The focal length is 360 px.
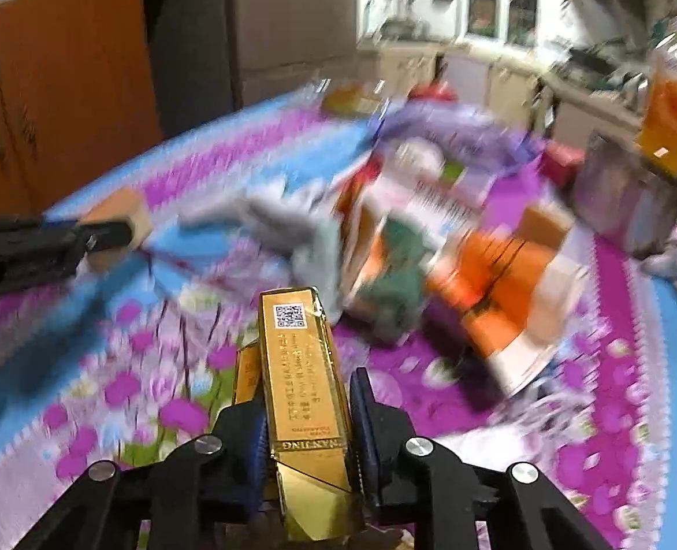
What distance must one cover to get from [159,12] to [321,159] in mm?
849

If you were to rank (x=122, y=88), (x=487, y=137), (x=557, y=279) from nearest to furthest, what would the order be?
(x=557, y=279) < (x=487, y=137) < (x=122, y=88)

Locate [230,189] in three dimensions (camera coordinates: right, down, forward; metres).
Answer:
(-0.105, -0.084, 0.329)

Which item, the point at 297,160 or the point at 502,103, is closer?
the point at 297,160

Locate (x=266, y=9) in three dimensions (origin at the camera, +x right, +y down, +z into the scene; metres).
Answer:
(-0.158, -0.633, 0.657)

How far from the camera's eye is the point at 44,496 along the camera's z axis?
0.104m

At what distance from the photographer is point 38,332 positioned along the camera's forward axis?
0.601 feet

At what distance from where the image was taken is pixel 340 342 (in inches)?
7.60

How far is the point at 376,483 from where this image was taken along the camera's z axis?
65mm

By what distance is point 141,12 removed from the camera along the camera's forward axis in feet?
1.943

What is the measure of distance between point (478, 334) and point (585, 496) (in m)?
0.108

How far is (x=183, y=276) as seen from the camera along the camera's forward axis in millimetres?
231

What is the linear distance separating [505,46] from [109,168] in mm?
3327

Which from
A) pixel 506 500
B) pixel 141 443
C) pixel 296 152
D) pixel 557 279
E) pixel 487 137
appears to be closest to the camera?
pixel 506 500

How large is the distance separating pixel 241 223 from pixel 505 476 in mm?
254

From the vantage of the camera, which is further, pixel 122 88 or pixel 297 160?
pixel 122 88

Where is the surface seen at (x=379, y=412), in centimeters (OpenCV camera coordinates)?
(1.1, 3.6, 8.8)

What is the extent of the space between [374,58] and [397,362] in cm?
159.6

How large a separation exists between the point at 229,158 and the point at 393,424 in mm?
385

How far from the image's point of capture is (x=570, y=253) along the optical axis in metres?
0.273

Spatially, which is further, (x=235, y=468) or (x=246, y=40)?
(x=246, y=40)

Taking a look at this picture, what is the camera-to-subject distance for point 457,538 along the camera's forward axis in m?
0.045

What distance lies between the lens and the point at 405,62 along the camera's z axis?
1.664 meters
